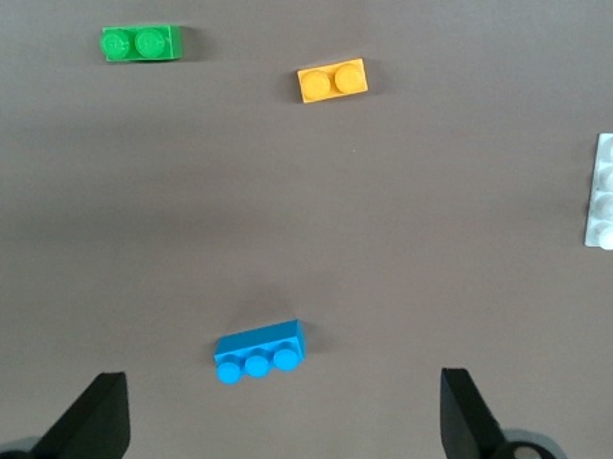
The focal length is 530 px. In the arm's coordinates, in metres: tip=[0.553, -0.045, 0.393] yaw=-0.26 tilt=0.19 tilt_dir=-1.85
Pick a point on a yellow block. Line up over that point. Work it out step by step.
Yellow block: at (338, 79)
Where the gripper would land: (310, 134)
Gap right in the picture ≈ 0.028 m
Gap up in the picture ≈ 0.059 m
Picture right, in the arm's axes = (cos(yaw), sin(yaw)) = (cos(-0.26), sin(-0.26)) = (0.966, -0.257)
Picture up, in the arm's axes = (-sin(yaw), cos(yaw)) = (0.257, 0.966)
Move = gap right × picture right + gap up × picture up = 0.028 × (0.966, -0.257) + 0.059 × (0.257, 0.966) = (0.042, 0.050) m
New position = tip + move = (0.553, -0.045) + (0.042, 0.050) = (0.595, 0.005) m
Length of the move = √(0.042² + 0.050²) = 0.065 m
Lined up before the move (within 0.02 m)? 0.065 ≥ 0.02, so no
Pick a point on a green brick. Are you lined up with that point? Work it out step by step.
Green brick: at (150, 41)
Where the gripper would land: (310, 134)
Gap right in the picture ≈ -0.140 m
Gap up in the picture ≈ 0.097 m
Picture right, in the arm's axes = (cos(yaw), sin(yaw)) = (cos(-0.26), sin(-0.26)) = (0.966, -0.257)
Picture up, in the arm's axes = (-sin(yaw), cos(yaw)) = (0.257, 0.966)
Move = gap right × picture right + gap up × picture up = -0.140 × (0.966, -0.257) + 0.097 × (0.257, 0.966) = (-0.110, 0.130) m
New position = tip + move = (0.553, -0.045) + (-0.110, 0.130) = (0.443, 0.085) m
Length of the move = √((-0.110)² + 0.130²) = 0.170 m
Lined up (within 0.02 m)? 0.170 ≥ 0.02, so no
